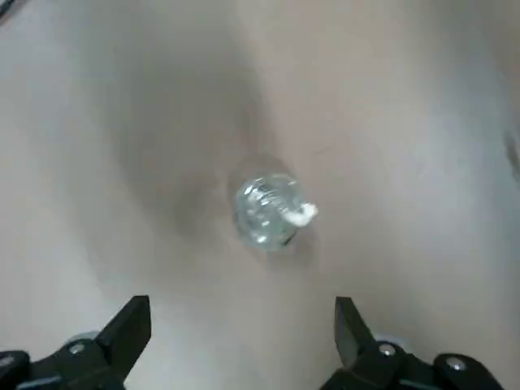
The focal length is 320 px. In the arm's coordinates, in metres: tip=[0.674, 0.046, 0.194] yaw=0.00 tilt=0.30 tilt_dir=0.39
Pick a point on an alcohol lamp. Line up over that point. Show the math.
Alcohol lamp: pixel (266, 211)
Spot straight below the gripper: (207, 244)
Offset right in the image ≈ 0.066 m
Offset up in the image ≈ 0.035 m
Image right, in the arm's axes = (cos(yaw), sin(yaw)) = (cos(0.00), sin(0.00)) = (1.000, 0.000)
Image up, in the arm's axes = (-sin(yaw), cos(yaw)) = (0.000, 1.000)
Move = offset right * image right + offset up * image up = 0.066 * (1.000, 0.000) + 0.035 * (0.000, 1.000) = (0.066, 0.035) m
Target = tip + move = (0.674, 0.046) + (0.066, 0.035) = (0.740, 0.081) m
Length of the move = sqrt(0.066^2 + 0.035^2) = 0.075 m
Already lined up (within 0.02 m)? 0.075 >= 0.02, so no
